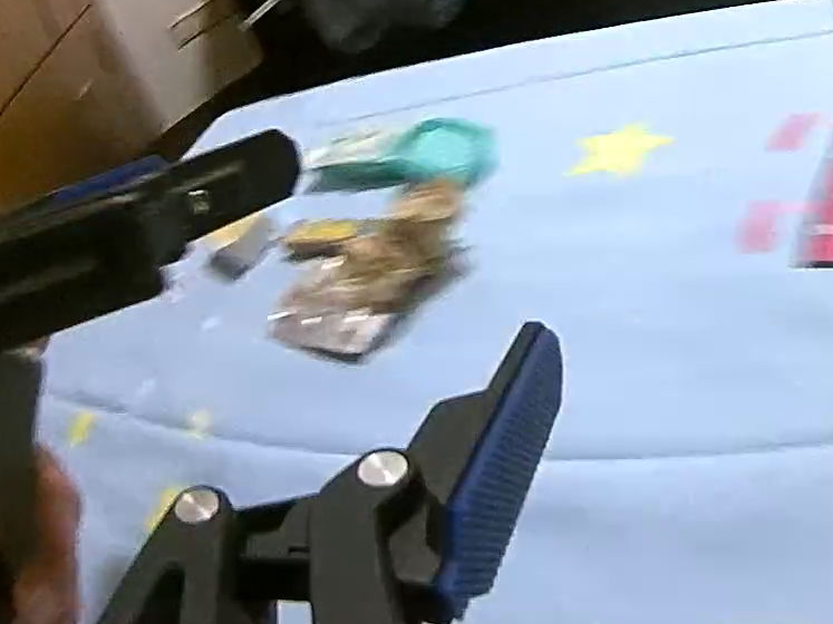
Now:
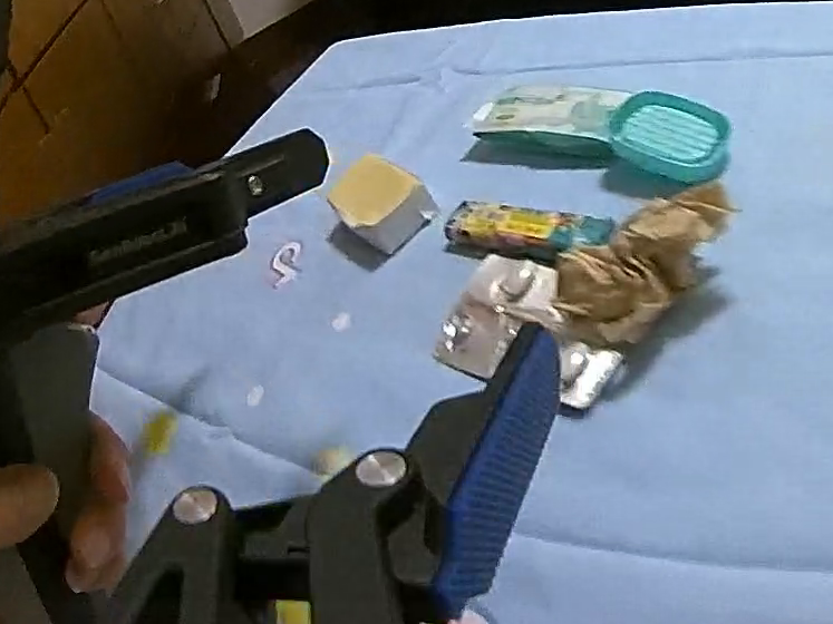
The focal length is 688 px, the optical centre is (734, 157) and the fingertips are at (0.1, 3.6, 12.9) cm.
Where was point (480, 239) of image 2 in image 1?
[304, 246]
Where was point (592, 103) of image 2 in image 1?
[397, 133]
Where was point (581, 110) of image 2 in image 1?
[388, 140]
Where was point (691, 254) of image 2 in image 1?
[440, 235]
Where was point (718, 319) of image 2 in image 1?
[461, 283]
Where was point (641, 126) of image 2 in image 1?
[425, 146]
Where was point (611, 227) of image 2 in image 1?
[384, 221]
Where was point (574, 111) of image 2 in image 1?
[383, 142]
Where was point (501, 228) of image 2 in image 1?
[319, 236]
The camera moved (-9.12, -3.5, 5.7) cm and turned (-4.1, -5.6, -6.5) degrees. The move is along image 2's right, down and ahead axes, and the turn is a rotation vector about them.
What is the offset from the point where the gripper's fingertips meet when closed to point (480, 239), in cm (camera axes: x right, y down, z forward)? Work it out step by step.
Match in image 1: (304, 246)
Lens distortion: too large to triangulate
Depth by eye ≈ 28.1 cm
Right of the camera ≈ -11.0 cm
Down from the camera ≈ 3.5 cm
Offset = (right, down, depth) - fingertips = (-11.0, 3.5, 28.1) - (0.1, 3.6, 12.9) = (-11.1, -0.1, 15.2) cm
Between the fingers? no
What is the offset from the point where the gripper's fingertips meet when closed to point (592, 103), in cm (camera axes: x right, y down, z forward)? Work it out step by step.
Match in image 1: (397, 133)
Lens distortion: too large to triangulate
Depth by eye ≈ 33.8 cm
Right of the camera = (x - centre x) × depth / focal length = (592 - 734) × 33.8 / 688 = -7.0 cm
Down from the camera = (y - centre y) × depth / focal length = (103 - 157) × 33.8 / 688 = -2.7 cm
Offset = (right, down, depth) - fingertips = (-7.0, -2.7, 33.8) - (0.1, 3.6, 12.9) = (-7.1, -6.3, 20.9) cm
Between the fingers? no
